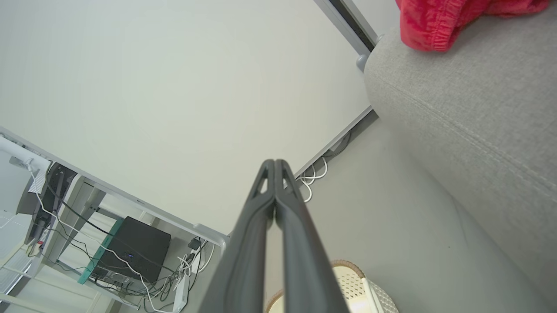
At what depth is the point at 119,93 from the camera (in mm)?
668

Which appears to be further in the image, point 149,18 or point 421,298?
point 149,18

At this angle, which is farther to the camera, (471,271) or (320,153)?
(320,153)

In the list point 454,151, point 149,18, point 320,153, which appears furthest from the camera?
point 320,153

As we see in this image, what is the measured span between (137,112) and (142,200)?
0.41m

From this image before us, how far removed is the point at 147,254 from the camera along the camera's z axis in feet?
6.31

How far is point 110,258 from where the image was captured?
163.9 cm

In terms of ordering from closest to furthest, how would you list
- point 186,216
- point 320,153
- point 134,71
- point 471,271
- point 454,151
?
point 454,151 → point 471,271 → point 134,71 → point 320,153 → point 186,216

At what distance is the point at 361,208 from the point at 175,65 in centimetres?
71.9

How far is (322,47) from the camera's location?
649mm

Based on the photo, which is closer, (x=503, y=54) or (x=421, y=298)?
(x=503, y=54)

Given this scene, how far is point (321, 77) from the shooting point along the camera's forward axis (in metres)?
0.70

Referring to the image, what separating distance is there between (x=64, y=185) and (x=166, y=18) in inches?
37.91

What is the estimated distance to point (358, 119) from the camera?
788 mm

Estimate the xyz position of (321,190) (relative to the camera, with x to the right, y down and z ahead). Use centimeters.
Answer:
(18.2, 13.6, 84.1)

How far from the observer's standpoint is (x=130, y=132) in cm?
74.0

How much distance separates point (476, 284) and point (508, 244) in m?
0.27

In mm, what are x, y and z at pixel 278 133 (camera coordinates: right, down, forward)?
(9, -84, 790)

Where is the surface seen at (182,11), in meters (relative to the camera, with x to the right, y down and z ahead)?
(-0.255, -0.395, 0.571)

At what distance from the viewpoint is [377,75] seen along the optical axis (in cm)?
37.7

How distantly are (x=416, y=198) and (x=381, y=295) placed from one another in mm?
288

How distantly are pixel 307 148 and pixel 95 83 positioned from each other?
29.04 inches

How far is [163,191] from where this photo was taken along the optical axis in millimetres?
884
